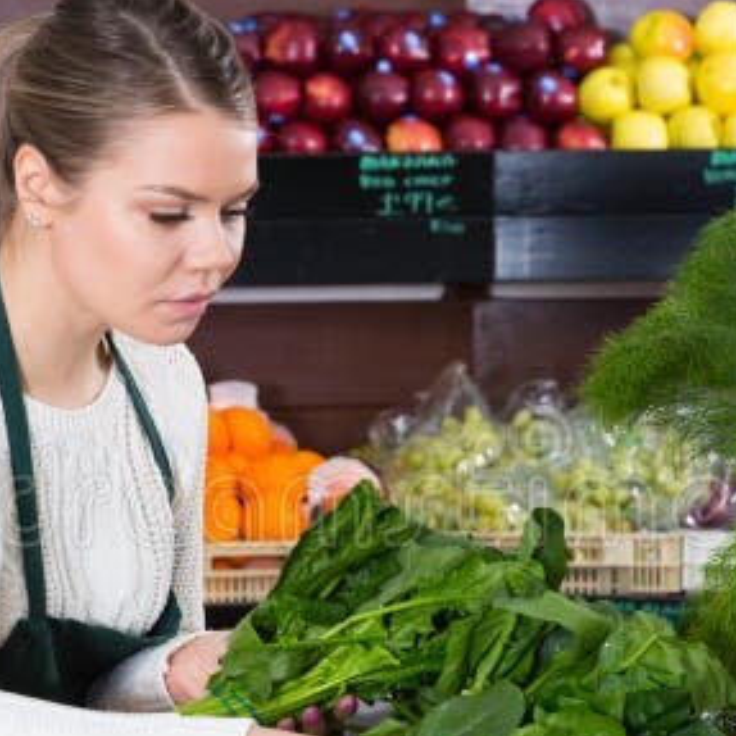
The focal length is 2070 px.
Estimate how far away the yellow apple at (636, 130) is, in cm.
404.7
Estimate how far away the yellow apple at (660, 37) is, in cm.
415.6
